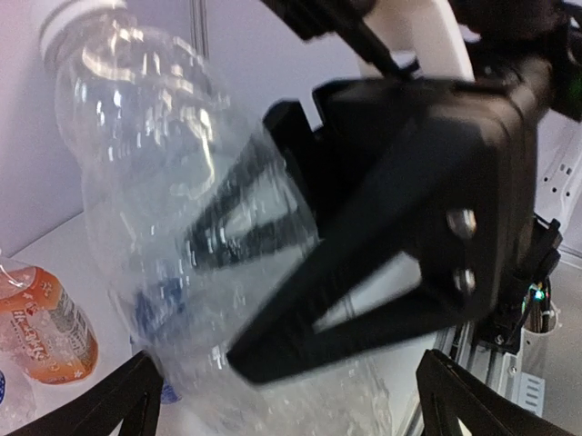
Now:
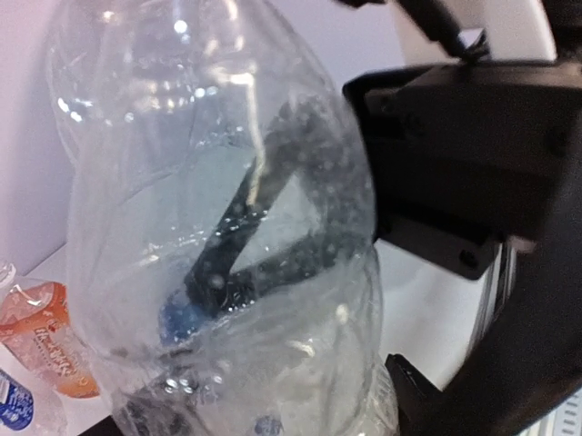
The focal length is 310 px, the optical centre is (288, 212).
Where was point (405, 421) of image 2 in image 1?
on the gripper
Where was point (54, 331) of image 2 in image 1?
[31, 314]
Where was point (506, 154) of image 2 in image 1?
moved
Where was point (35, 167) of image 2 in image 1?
[24, 155]
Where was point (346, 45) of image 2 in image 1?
[334, 66]
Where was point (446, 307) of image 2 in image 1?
hidden
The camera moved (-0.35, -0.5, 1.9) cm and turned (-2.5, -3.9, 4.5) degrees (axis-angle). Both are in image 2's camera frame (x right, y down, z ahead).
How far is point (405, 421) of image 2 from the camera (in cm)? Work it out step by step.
Match in image 1: it moves with the camera, so can't triangulate
Estimated depth ~ 7.6 cm
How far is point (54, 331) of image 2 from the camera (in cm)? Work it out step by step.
Match in image 1: (31, 314)
Lens distortion: too large to triangulate
Estimated depth ~ 22.6 cm
